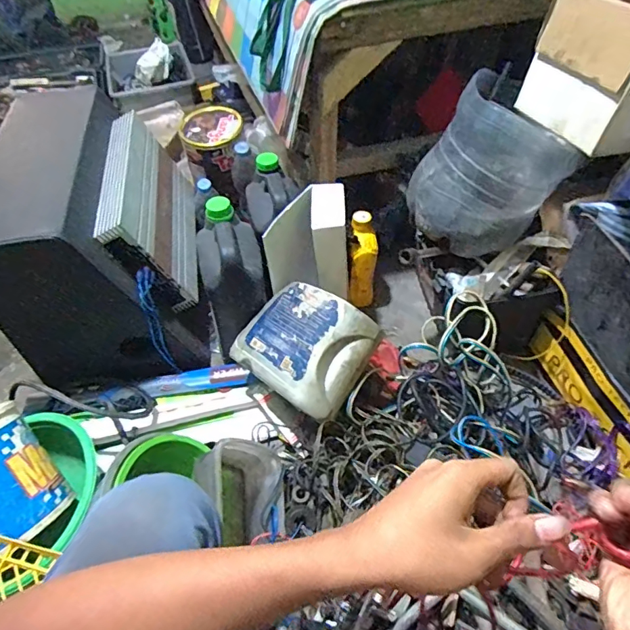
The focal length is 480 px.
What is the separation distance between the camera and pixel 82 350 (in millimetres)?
906

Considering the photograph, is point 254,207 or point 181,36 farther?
point 181,36

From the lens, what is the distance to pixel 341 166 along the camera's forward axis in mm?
1051

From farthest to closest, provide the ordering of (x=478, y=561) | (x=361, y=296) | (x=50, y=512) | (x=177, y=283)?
(x=361, y=296), (x=177, y=283), (x=50, y=512), (x=478, y=561)

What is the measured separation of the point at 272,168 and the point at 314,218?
0.22 metres

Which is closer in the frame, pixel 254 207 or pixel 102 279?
pixel 102 279

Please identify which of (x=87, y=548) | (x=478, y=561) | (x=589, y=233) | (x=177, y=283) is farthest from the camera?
(x=177, y=283)

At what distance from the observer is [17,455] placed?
68.1 centimetres

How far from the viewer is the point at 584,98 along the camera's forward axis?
761 mm

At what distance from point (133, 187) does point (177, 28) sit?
4.892ft

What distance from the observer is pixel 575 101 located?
0.78 metres

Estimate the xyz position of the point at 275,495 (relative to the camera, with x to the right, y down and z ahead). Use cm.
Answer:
(-6.6, 30.1, 79.1)

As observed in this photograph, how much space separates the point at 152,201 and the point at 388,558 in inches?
32.91

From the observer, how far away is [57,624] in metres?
0.29

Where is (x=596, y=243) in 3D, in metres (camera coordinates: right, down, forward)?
(0.447, -0.113, 0.790)

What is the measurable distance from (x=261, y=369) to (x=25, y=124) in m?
0.64

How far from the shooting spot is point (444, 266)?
3.242 feet

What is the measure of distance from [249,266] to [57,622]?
0.64 meters

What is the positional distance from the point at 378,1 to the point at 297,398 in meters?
0.65

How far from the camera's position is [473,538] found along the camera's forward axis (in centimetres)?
30.1

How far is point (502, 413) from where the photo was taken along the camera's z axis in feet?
2.83

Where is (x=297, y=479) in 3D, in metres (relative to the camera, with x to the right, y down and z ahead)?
(-0.031, 0.281, 0.813)

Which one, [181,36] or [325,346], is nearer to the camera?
[325,346]
